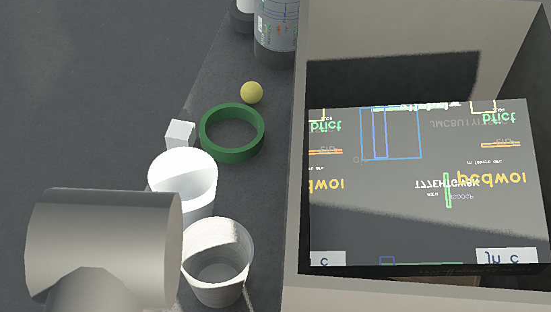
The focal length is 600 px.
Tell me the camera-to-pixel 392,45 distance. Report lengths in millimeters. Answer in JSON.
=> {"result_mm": 788}
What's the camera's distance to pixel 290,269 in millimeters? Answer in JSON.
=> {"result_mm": 498}
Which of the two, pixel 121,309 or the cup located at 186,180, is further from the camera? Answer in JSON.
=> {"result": "cup located at 186,180"}
